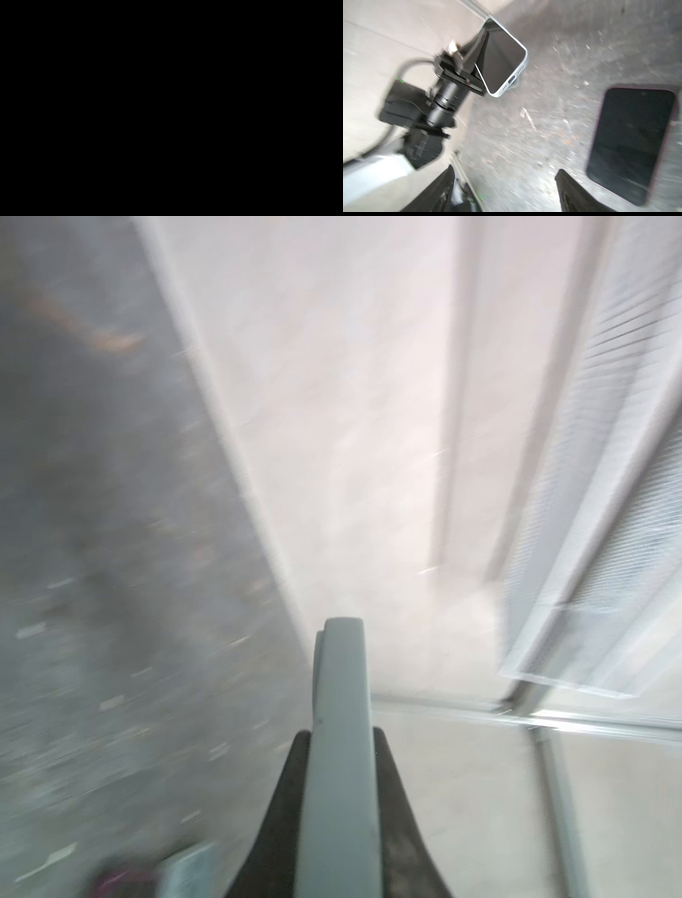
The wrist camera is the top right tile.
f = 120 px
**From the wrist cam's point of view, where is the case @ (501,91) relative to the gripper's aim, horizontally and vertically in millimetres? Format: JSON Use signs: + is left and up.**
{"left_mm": 3, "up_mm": 32}

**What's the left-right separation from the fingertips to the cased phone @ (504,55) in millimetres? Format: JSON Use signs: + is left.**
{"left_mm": -1}

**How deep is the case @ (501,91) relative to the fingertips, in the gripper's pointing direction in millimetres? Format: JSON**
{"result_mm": 92}

